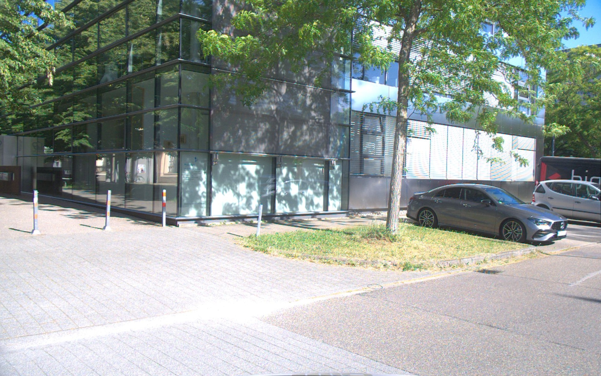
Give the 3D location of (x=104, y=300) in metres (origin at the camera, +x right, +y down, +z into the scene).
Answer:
(-2.50, 1.37, 6.31)

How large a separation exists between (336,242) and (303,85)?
601 cm

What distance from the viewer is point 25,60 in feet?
45.6

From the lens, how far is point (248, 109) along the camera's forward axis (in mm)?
14015

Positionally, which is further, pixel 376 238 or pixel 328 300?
pixel 376 238

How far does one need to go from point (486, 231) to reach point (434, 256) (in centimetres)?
464

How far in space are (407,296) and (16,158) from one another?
2477 centimetres

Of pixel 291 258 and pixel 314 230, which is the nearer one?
pixel 291 258

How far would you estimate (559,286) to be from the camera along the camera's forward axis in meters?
8.16

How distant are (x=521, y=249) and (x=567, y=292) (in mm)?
4040

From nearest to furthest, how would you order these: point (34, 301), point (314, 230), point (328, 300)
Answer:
point (34, 301)
point (328, 300)
point (314, 230)

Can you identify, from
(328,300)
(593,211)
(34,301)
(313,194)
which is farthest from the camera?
(593,211)

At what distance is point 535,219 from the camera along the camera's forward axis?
13.1 meters

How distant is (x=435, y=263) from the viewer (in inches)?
382

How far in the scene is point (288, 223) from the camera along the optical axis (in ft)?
47.1

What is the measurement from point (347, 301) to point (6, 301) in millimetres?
4192

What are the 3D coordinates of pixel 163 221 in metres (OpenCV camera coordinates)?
(-3.78, 0.93, 13.44)

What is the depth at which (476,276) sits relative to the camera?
894 centimetres

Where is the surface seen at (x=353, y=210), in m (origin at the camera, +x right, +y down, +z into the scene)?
(1.74, 0.87, 18.10)

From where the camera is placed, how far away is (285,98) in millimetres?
14876

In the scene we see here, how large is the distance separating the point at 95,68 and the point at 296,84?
22.1 m

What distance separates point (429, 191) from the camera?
52.0ft

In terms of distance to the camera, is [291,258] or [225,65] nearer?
[291,258]
